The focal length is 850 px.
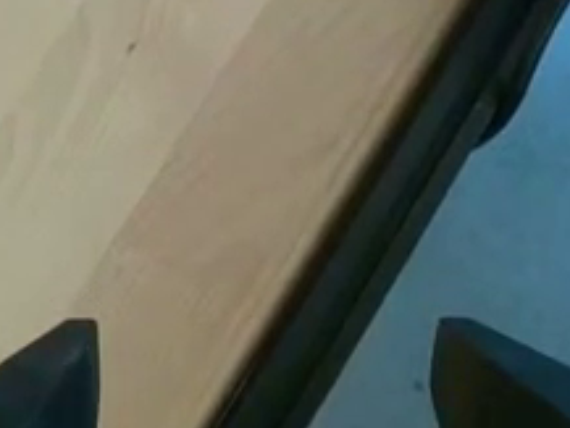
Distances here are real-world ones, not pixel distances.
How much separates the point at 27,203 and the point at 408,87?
0.401ft

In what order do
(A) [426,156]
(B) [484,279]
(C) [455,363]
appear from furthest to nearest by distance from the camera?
(B) [484,279] → (A) [426,156] → (C) [455,363]

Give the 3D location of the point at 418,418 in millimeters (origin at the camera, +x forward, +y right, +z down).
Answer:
(1071, 160, 252)

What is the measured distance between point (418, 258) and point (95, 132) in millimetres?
885

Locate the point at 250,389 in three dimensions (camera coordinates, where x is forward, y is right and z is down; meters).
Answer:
(0.251, -0.011, 0.052)

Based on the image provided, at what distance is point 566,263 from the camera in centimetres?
114.0

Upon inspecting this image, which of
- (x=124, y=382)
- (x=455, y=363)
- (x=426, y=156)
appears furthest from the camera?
(x=426, y=156)

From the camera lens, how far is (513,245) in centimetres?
113.0

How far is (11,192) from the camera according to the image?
245mm

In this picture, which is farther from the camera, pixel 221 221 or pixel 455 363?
pixel 221 221

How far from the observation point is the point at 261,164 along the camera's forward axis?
0.851 feet

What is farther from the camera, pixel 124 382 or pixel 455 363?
pixel 124 382

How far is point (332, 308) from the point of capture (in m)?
0.26

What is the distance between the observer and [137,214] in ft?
0.82

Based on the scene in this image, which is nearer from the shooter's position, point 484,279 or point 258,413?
point 258,413

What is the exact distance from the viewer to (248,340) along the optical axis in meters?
0.25

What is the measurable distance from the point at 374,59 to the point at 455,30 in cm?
2.8

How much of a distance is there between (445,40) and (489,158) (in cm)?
88.7

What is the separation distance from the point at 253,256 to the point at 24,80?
8.7 cm

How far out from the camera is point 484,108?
0.887 feet

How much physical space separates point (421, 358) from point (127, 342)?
0.88m

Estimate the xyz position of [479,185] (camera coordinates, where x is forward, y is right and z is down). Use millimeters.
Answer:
(1130, 245, -37)

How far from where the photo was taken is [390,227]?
0.26m
